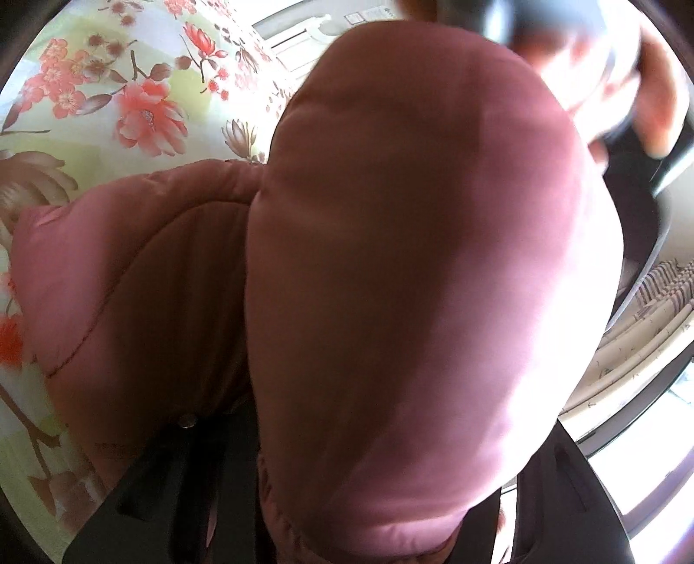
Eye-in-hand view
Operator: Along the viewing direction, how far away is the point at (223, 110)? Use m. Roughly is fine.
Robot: 0.22 meters
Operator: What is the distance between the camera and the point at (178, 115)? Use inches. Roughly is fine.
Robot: 6 inches
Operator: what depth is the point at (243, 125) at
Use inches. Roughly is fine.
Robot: 10 inches
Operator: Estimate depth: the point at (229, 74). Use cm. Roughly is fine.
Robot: 21 centimeters
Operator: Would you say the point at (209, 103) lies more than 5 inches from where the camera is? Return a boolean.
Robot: true
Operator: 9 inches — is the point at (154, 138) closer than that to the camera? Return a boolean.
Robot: true
